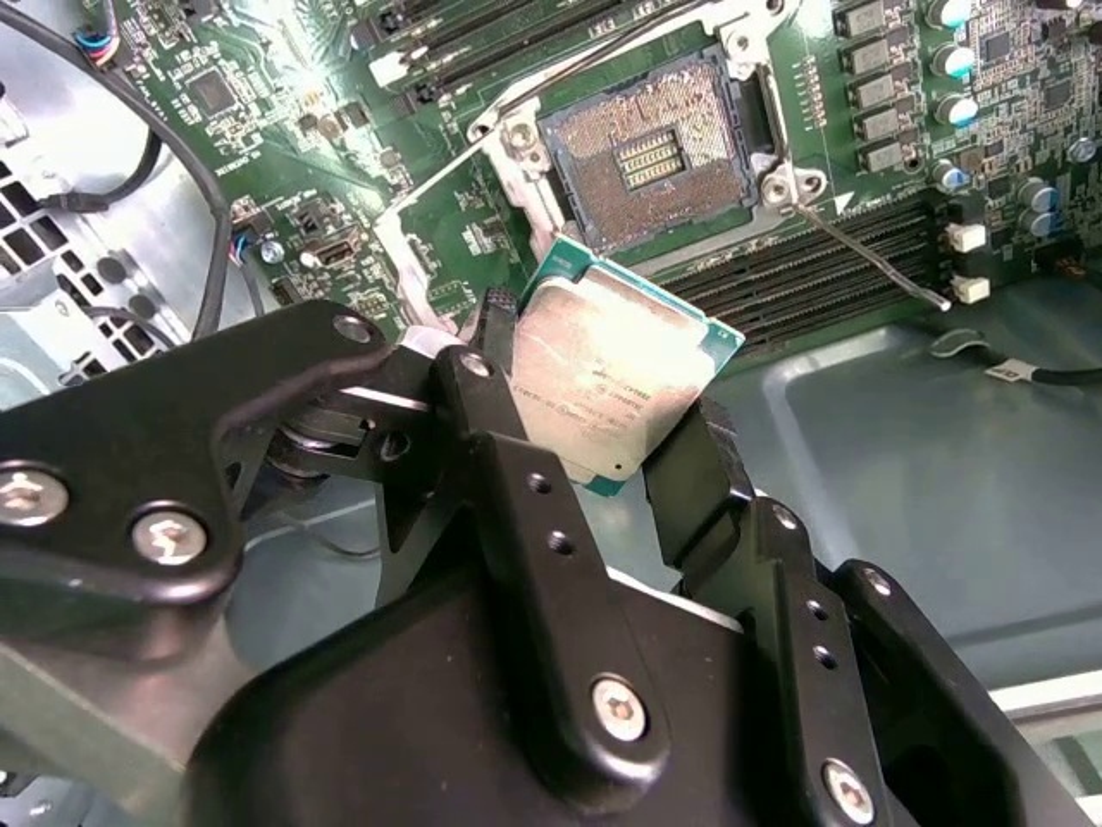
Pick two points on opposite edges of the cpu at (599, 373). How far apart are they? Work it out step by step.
Physical size ≈ 4.0 cm
Endpoints: (515, 326), (678, 418)
Size in the image = √((678 − 515)² + (418 − 326)²) = 187 px
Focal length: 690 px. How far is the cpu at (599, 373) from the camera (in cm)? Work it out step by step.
Distance from the camera = focal length × physical size ÷ size in the image = 690 × 4.0 ÷ 187 = 14.8 cm
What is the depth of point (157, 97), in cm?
21.4
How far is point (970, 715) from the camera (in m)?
0.090
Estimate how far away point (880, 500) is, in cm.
20.1
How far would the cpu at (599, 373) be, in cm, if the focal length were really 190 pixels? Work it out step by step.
Distance from the camera = focal length × physical size ÷ size in the image = 190 × 4.0 ÷ 187 = 4.1 cm
